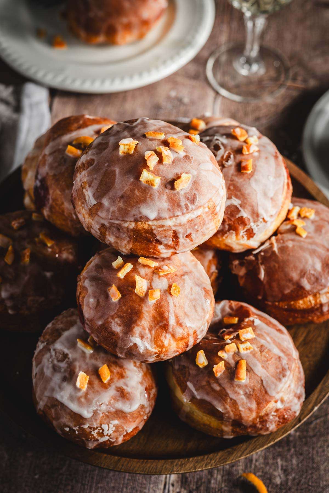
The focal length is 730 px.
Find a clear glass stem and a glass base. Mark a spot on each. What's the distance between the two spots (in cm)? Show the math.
Clear glass stem: pixel (252, 46), depth ≈ 59.4 cm
Glass base: pixel (247, 74), depth ≈ 60.6 cm
Offset in the image plane ≈ 2.0 cm
Depth offset = 60.6 − 59.4 = 1.2 cm
Total distance = √(offset in the image plane² + depth offset²) = √(2.0² + 1.2²) = 2.3 cm
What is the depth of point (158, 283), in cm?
36.8
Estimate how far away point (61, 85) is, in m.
0.575
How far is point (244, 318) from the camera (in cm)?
39.8
